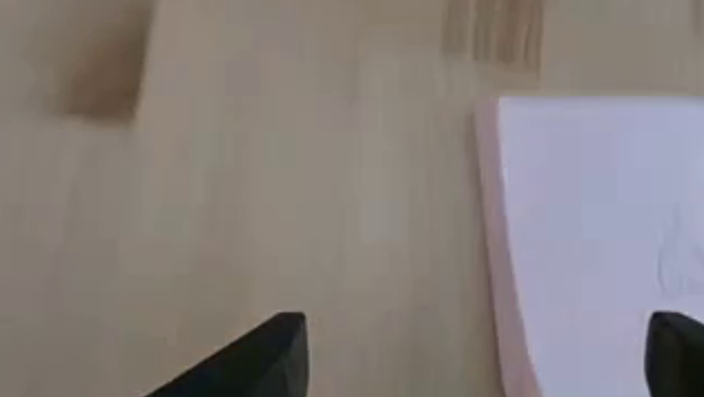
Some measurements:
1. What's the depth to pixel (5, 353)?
The camera is 14.9 centimeters from pixel (5, 353).
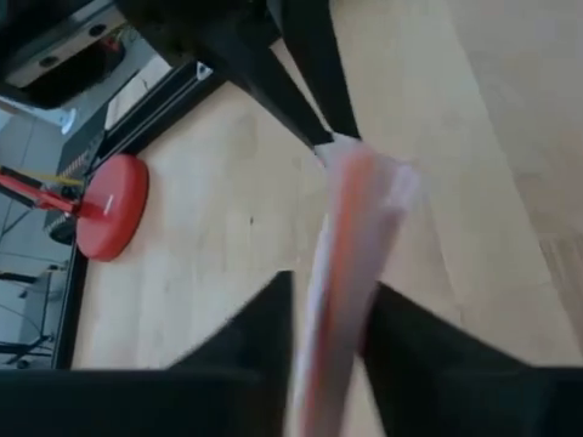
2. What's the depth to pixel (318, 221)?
The camera is 29.3 centimeters from pixel (318, 221).
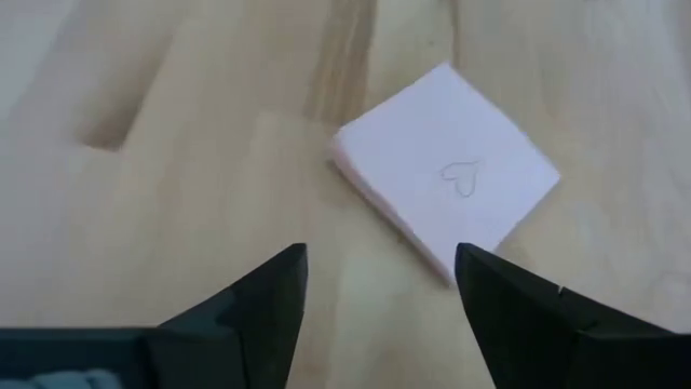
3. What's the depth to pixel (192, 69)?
The camera is 15.8 centimeters from pixel (192, 69).
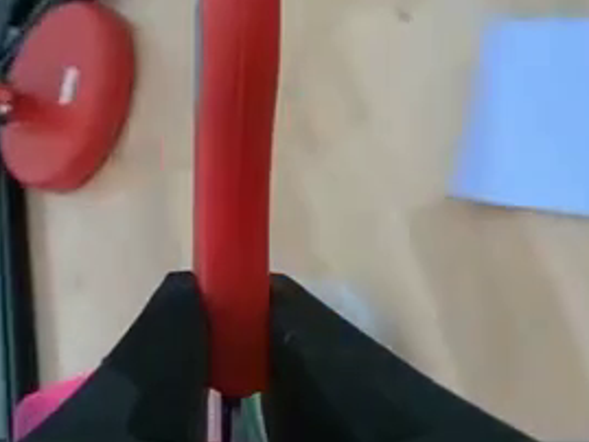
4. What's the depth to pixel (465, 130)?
The camera is 32.0 centimeters from pixel (465, 130).
